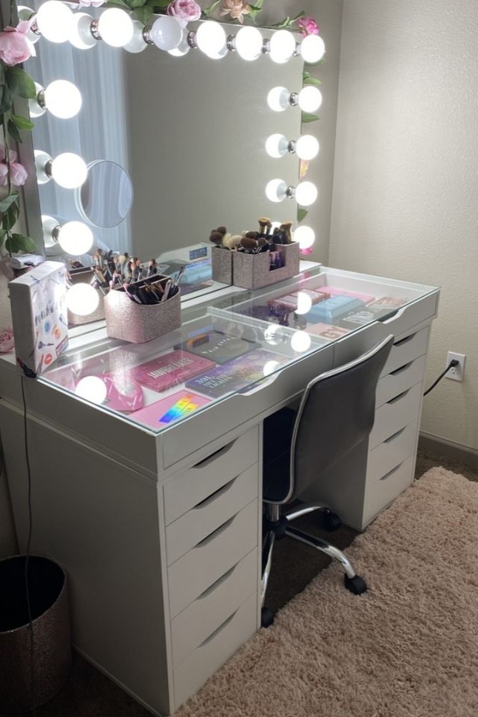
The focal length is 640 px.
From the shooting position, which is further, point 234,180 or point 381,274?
point 381,274

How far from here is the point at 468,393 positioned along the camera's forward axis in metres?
2.40

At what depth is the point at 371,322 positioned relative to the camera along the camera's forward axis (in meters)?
1.78

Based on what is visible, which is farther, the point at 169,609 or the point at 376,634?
the point at 376,634

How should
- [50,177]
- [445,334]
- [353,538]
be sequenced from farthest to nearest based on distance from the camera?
1. [445,334]
2. [353,538]
3. [50,177]

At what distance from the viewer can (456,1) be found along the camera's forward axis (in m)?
2.05

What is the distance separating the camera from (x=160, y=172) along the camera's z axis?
70.2 inches

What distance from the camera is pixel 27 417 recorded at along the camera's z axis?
1.46 m

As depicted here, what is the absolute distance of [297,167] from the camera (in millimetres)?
2251

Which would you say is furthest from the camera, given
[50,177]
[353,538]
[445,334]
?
[445,334]

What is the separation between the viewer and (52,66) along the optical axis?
1.44 meters

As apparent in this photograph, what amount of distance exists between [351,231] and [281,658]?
62.8 inches

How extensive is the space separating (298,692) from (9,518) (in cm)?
82

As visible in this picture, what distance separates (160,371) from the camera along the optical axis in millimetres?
1476

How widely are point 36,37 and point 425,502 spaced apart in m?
1.77

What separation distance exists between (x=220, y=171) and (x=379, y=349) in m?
0.79

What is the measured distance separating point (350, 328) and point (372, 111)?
1.05 m

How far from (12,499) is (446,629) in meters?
1.16

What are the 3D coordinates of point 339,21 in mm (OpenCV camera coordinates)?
(366, -1230, 2317)

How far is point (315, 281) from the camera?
210 centimetres

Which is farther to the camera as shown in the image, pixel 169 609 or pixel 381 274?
pixel 381 274

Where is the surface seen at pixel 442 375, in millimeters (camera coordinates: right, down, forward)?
(772, 64, 2443)

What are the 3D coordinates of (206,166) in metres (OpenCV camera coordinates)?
(-0.10, -0.58, 1.94)
